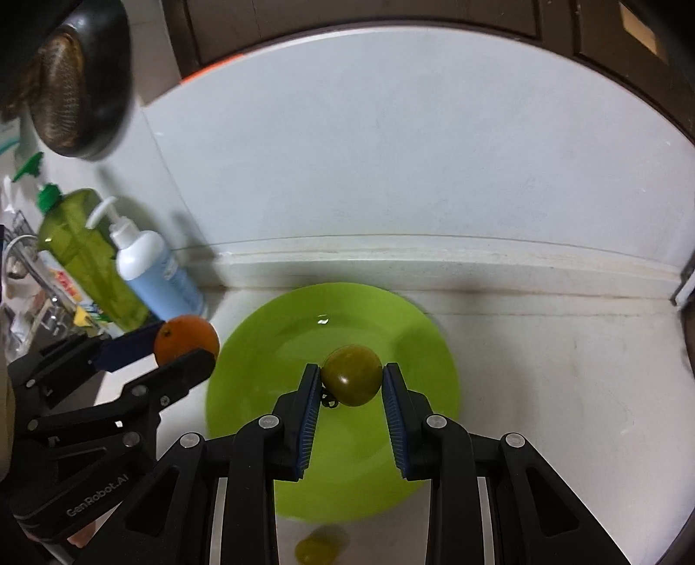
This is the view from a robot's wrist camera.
Behind the point at <295, 452>, at a greater camera distance, sits the tabletop near <565, 370>, by thirteen centimetres.
The lime-green plate near <256, 348> lies at roughly twenty-five centimetres from the camera.
In camera coordinates, the smaller dark green fruit near <352, 375> has a depth of eleven centimetres.
The estimated distance from the point at <314, 182> to the tabletop near <565, 370> is thirty centimetres.
Out of the point at <354, 466> and the point at <314, 182>, the one further from the camera is the point at <314, 182>.
Along the camera's viewing axis, the point at <517, 179> is eighteen centimetres out.
The image puts the point at <322, 525> at a depth of fifteen centimetres.
